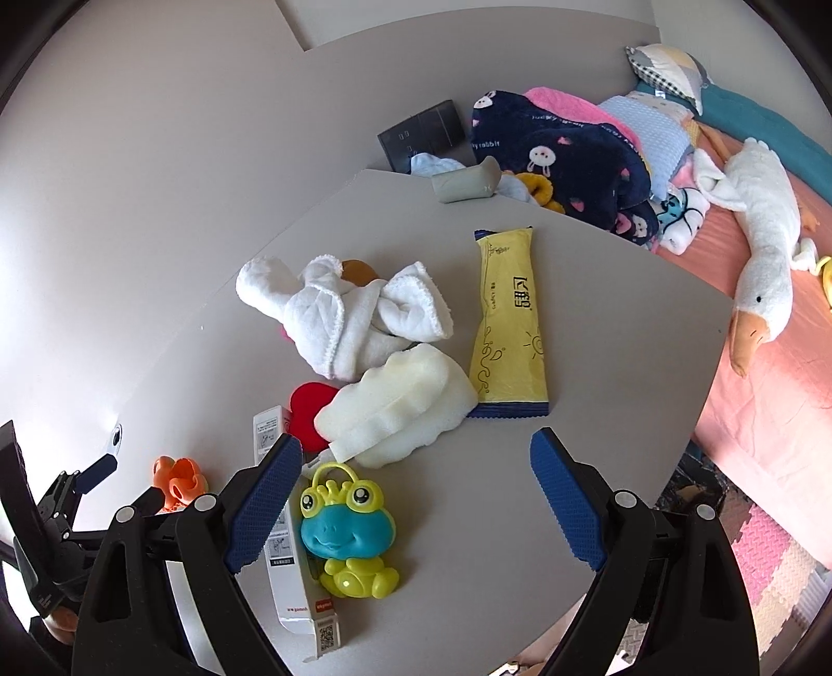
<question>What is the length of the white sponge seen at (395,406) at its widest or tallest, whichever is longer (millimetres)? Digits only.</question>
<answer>80</answer>
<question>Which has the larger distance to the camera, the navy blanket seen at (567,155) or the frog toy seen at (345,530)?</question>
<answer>navy blanket</answer>
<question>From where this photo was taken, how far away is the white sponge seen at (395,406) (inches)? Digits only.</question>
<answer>5.8</answer>
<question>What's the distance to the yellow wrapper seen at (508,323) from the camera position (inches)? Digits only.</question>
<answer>7.3</answer>
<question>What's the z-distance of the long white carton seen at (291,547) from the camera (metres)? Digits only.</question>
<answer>0.144</answer>
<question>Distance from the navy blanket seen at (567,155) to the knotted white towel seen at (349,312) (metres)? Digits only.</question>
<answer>0.383</answer>
